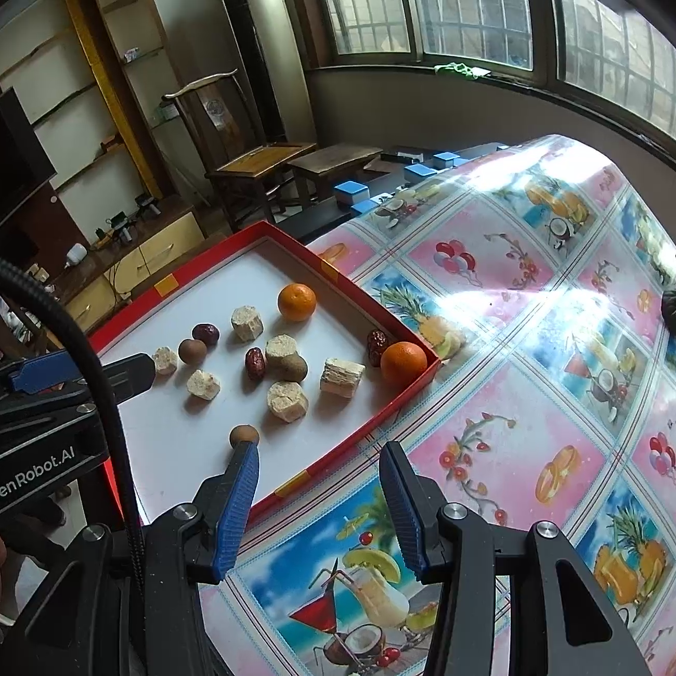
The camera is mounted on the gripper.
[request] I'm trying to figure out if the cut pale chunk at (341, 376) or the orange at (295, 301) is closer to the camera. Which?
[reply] the cut pale chunk
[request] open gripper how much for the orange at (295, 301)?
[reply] ~1.3 in
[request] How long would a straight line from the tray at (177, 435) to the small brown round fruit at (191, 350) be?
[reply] ~3.0 in
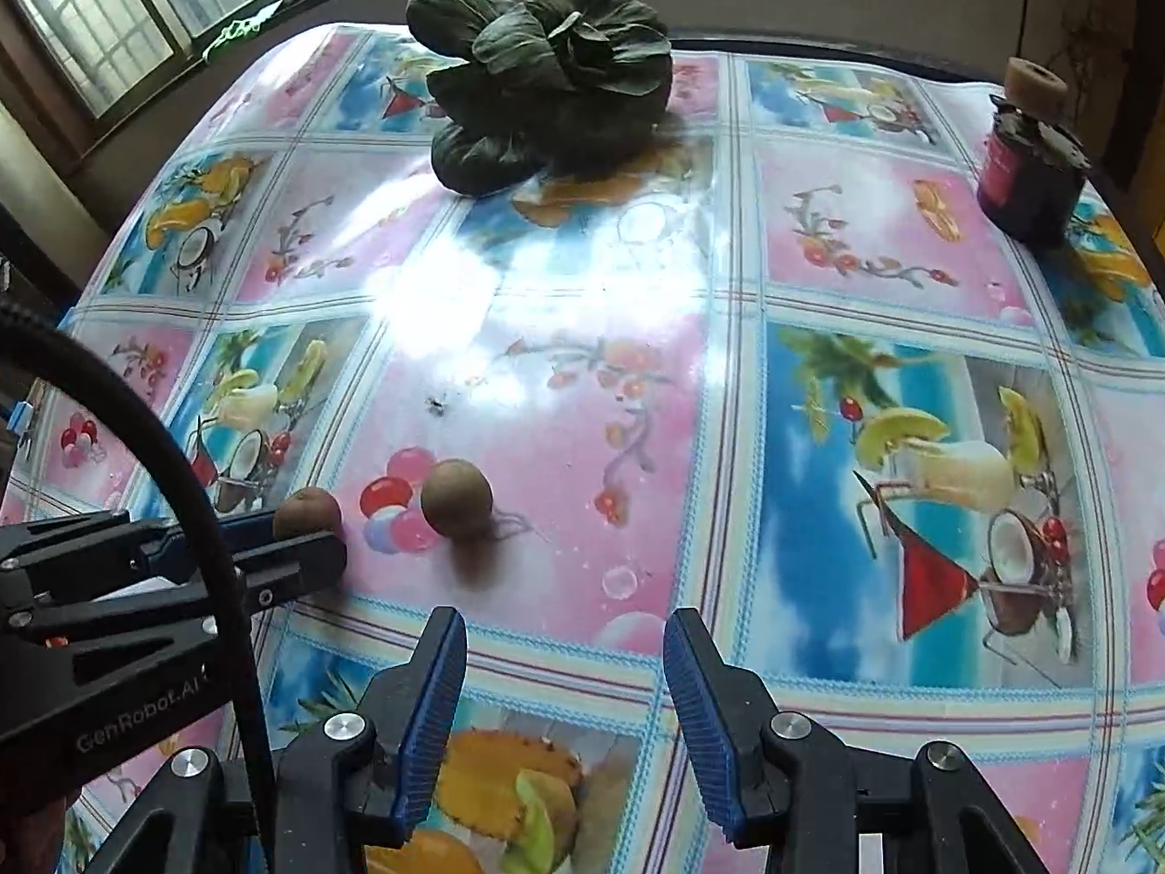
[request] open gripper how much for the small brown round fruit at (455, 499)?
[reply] ~0.9 in
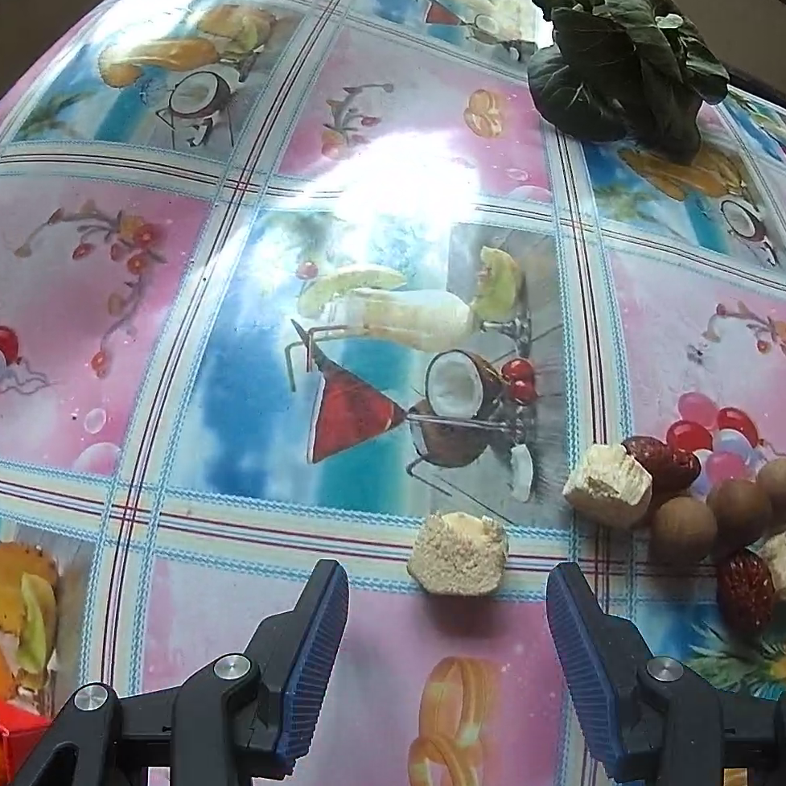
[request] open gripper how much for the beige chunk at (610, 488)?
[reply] ~0.9 in
